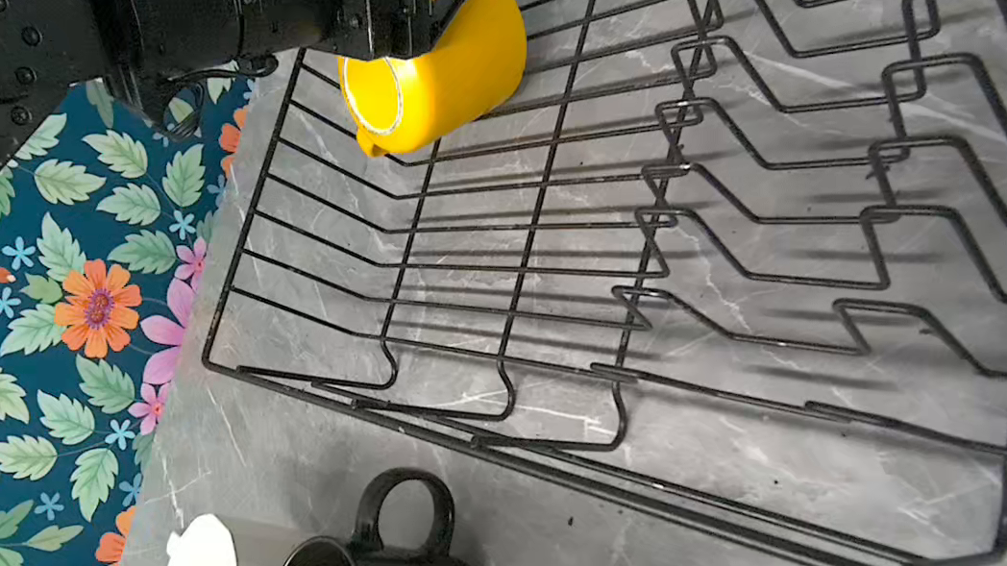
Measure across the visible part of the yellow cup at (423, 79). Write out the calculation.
Actual size ≈ 11.9 cm
Opposite edges: (354, 118), (523, 25)
Apparent size = √((523 - 354)² + (118 - 25)²) = 193 px
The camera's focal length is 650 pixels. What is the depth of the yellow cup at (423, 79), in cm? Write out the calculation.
Depth = focal length · actual size / apparent size = 650 · 11.9 / 193 = 40.1 cm
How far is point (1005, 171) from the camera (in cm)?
25.0
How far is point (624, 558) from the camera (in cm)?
31.8
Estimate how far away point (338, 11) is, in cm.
32.7
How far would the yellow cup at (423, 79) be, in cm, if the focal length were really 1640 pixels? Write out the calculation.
Depth = focal length · actual size / apparent size = 1640 · 11.9 / 193 = 101.1 cm
